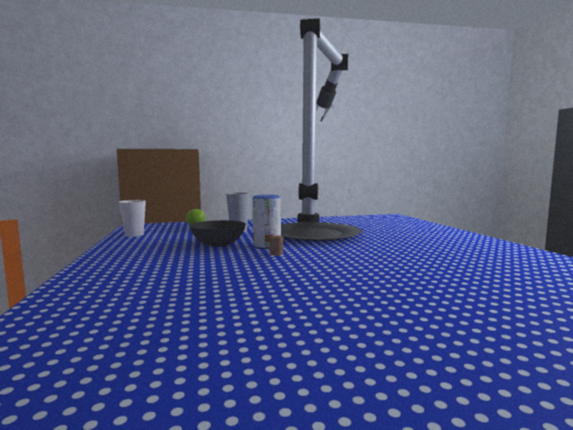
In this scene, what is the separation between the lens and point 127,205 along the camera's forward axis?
3.142ft

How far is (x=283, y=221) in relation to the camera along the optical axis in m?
1.22

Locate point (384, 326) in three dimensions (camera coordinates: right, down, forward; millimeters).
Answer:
(119, 135, 434)

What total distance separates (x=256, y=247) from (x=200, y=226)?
0.567 feet

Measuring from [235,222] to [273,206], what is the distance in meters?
0.16

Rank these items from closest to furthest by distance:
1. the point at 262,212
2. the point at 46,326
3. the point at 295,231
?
the point at 46,326 < the point at 262,212 < the point at 295,231

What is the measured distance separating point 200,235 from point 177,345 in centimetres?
45.7

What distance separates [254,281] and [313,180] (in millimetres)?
599

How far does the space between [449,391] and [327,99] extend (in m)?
1.20

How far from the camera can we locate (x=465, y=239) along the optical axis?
93.4 cm

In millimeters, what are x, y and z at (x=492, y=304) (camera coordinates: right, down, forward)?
(288, 125, 501)

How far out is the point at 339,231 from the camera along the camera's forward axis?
1027mm

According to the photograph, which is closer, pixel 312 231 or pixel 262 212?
pixel 262 212

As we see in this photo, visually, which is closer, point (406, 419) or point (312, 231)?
point (406, 419)

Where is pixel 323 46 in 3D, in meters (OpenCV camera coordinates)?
(0.121, -0.550, 1.172)

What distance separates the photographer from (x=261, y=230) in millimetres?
820

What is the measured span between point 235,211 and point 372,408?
0.78 m

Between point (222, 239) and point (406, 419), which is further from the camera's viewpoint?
point (222, 239)

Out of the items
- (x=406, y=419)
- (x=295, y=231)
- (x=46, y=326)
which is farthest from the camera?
(x=295, y=231)

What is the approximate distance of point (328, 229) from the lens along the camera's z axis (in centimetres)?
105.2

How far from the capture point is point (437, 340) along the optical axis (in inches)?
15.68

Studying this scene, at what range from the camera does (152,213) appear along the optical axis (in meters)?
2.55

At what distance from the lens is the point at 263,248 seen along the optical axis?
82.7cm
